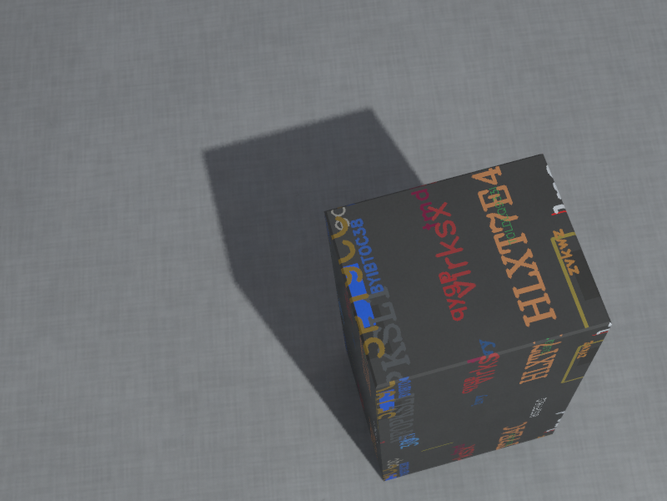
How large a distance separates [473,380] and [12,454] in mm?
234

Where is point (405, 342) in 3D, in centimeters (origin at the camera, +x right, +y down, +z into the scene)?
(2.3, 2.9, 32.4)

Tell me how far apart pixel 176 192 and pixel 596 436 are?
0.767 ft

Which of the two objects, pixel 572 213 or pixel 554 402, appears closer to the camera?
pixel 554 402

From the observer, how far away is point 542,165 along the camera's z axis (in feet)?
1.137

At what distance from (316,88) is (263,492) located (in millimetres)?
211

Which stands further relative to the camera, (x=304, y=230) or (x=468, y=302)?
(x=304, y=230)

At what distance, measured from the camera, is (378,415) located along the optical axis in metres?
0.348

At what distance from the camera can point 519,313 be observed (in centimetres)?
32.5

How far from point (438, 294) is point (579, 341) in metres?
0.049

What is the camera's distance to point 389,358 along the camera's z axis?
32.2 cm

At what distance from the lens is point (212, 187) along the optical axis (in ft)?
1.686

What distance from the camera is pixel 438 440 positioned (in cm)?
40.4

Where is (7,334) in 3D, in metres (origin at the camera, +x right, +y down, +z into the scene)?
(-0.156, 0.040, 0.488)

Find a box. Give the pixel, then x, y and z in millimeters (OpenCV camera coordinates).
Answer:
(463, 313), at (42, 20, 326)

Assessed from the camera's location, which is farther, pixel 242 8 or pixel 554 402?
pixel 242 8

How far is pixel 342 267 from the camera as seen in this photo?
336mm

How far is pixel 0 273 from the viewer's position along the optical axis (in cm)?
50.2
